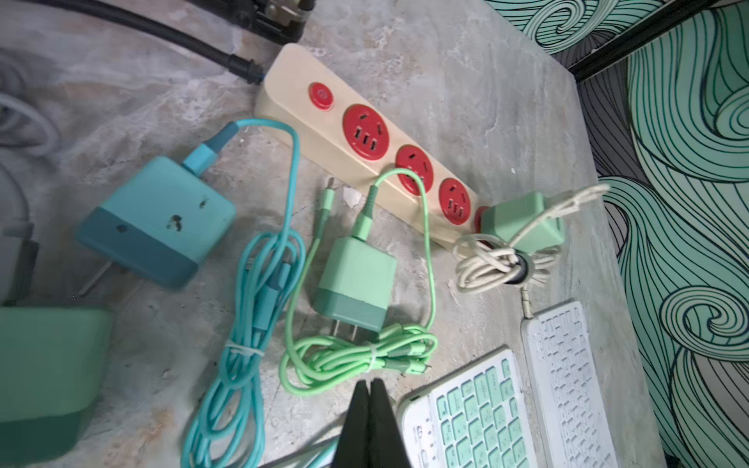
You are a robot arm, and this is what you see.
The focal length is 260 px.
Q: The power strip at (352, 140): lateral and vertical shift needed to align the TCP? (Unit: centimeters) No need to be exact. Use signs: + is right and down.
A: -1, -6
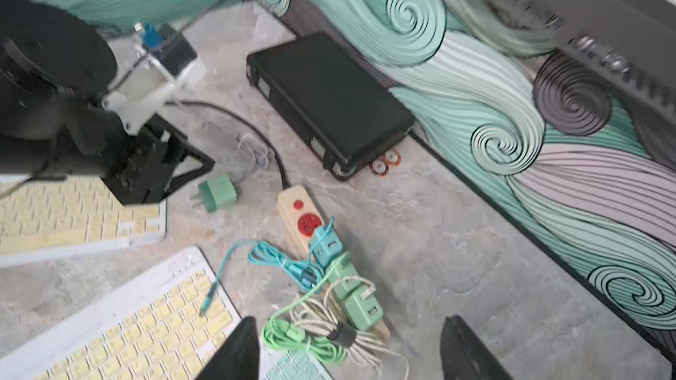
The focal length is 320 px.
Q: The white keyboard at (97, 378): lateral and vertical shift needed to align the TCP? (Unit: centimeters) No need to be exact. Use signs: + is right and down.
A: -26, 26
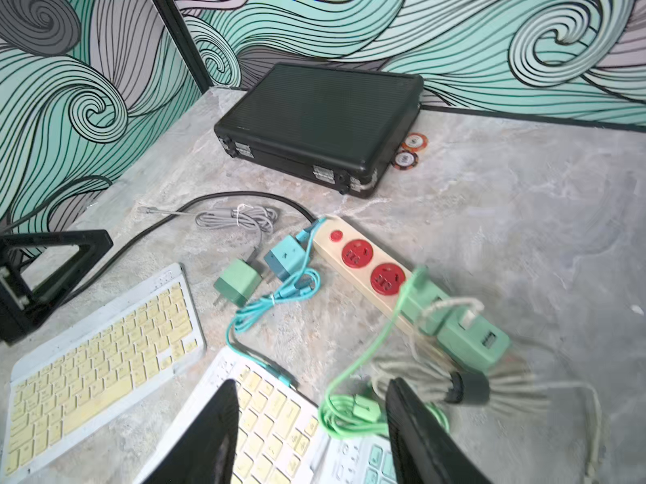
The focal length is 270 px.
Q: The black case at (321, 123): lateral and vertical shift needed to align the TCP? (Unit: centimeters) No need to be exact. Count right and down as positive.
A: 2, -5
